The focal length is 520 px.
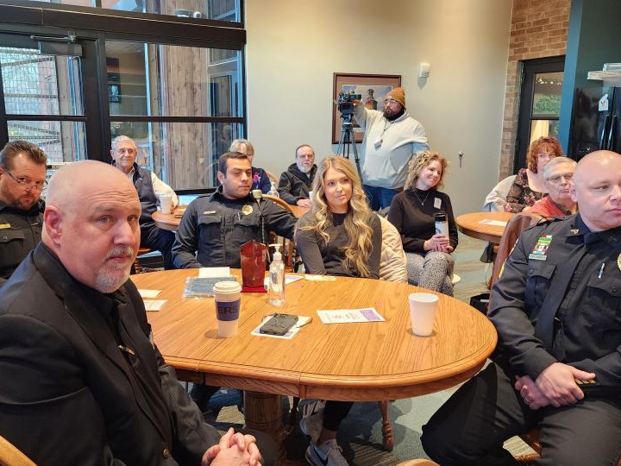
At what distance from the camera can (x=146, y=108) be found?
5070 millimetres

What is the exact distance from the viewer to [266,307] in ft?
5.99

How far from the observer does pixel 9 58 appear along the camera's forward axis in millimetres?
4359

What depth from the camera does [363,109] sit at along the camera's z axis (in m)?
5.52

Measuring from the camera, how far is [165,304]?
187 cm

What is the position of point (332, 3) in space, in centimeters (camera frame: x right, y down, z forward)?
(24, -249, 561)

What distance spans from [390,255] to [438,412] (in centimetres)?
114

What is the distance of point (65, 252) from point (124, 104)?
4304 mm

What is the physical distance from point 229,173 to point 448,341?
173cm

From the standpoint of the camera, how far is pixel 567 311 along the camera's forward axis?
1629 mm

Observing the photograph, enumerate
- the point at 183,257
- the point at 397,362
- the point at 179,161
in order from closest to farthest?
1. the point at 397,362
2. the point at 183,257
3. the point at 179,161

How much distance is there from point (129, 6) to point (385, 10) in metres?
2.86

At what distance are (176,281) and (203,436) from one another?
0.99 m

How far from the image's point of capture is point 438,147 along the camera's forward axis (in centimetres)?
665

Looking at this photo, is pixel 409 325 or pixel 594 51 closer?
pixel 409 325

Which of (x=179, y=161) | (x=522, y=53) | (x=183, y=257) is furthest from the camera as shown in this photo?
(x=522, y=53)

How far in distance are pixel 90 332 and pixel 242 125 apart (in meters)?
4.68

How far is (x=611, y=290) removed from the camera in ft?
5.16

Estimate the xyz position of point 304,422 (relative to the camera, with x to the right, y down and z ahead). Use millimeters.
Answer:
(-27, 776, 2111)

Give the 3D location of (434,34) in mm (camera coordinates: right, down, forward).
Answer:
(1514, -2432, 6316)

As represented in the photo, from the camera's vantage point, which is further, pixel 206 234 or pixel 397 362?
pixel 206 234

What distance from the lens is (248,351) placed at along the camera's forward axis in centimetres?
146

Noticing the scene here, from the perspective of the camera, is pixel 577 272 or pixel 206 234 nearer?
pixel 577 272
